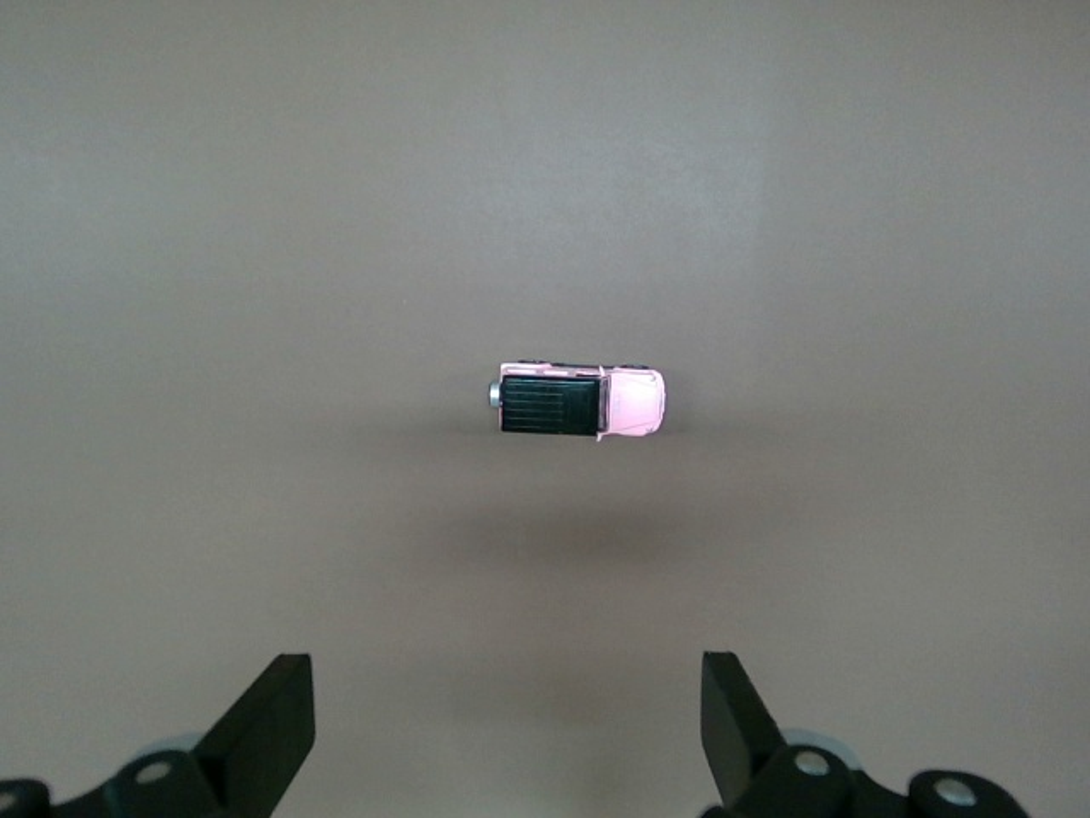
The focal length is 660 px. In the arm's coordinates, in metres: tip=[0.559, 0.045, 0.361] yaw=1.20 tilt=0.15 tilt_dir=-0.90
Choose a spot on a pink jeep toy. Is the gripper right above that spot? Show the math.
Pink jeep toy: at (539, 396)
Where the gripper would land: (568, 408)
Offset right in the picture ≈ -0.021 m
Offset up in the picture ≈ 0.009 m
Picture right, in the arm's axes = (cos(yaw), sin(yaw)) = (cos(1.20), sin(1.20)) = (0.362, 0.932)
Picture up, in the arm's axes = (-sin(yaw), cos(yaw)) = (-0.932, 0.362)
Move = offset right * picture right + offset up * picture up = -0.021 * (0.362, 0.932) + 0.009 * (-0.932, 0.362) = (-0.016, -0.016) m
Target = tip + move = (0.559, 0.045) + (-0.016, -0.016) = (0.543, 0.029) m
Distance to move = sqrt((-0.016)^2 + (-0.016)^2) = 0.023 m
Lined up (within 0.02 m)? 0.023 >= 0.02, so no
